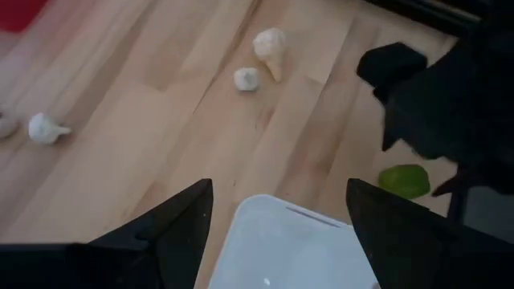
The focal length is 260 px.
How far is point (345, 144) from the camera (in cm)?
32.3
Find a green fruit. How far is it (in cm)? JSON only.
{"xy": [402, 179], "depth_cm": 28.0}
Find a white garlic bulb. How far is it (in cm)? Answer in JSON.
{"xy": [270, 39], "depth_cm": 32.0}
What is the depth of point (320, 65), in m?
0.354
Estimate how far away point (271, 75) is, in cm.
34.6
